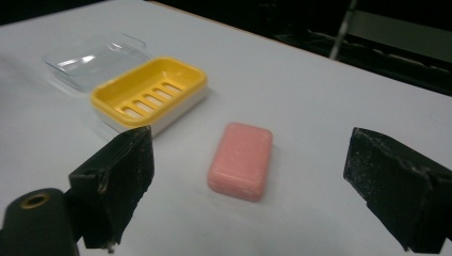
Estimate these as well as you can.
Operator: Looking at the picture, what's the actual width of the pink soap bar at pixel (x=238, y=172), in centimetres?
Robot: 4.9 centimetres, roughly.
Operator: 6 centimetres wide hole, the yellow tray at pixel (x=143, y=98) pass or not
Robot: nope
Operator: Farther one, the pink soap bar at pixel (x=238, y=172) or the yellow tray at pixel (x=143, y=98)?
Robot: It would be the yellow tray.
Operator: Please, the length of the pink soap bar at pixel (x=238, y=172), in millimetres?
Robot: My estimate is 75 millimetres.
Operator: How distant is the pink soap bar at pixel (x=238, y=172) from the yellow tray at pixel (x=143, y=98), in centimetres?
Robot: Best guess: 17.3 centimetres.
